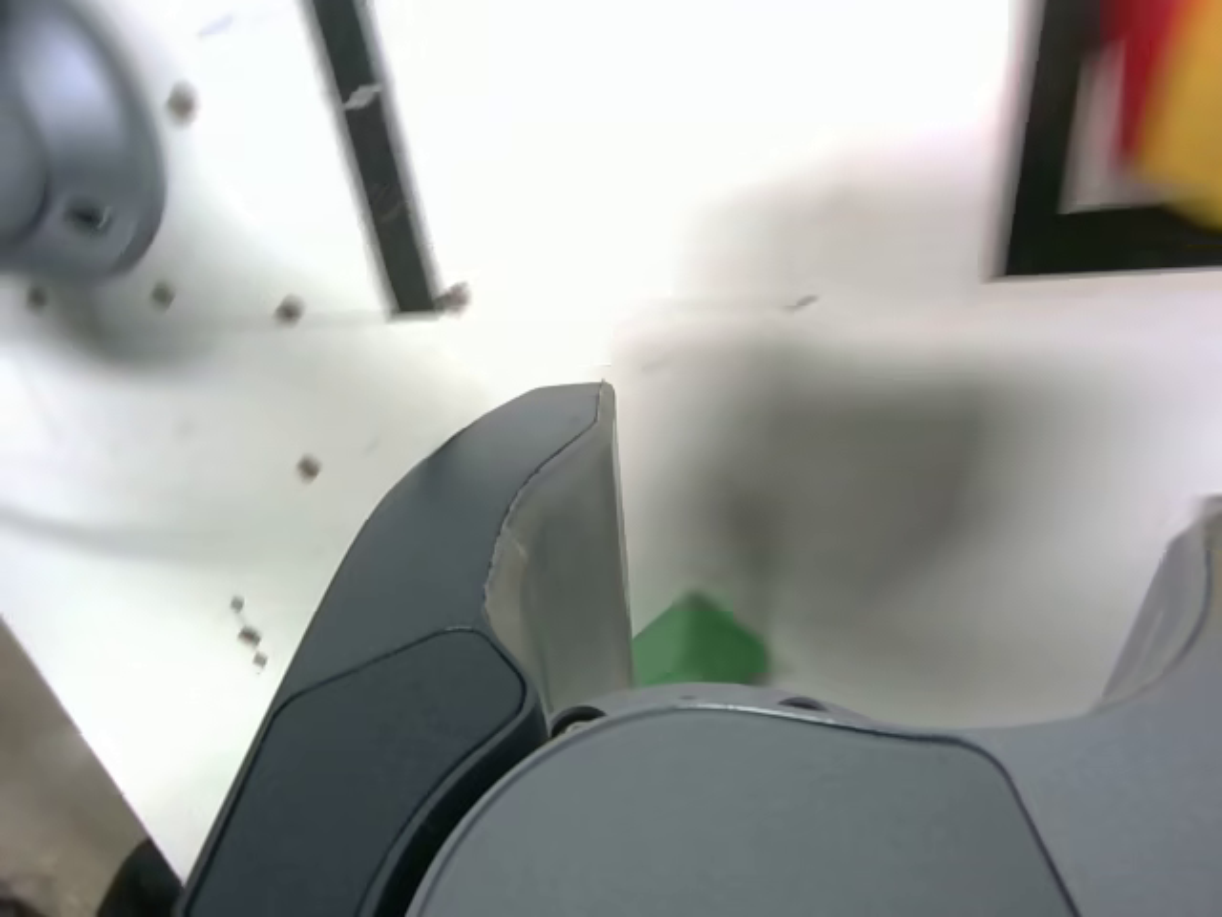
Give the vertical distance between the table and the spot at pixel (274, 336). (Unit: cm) 0.0
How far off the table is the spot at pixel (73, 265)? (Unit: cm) 1.5
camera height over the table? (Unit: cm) 22.4
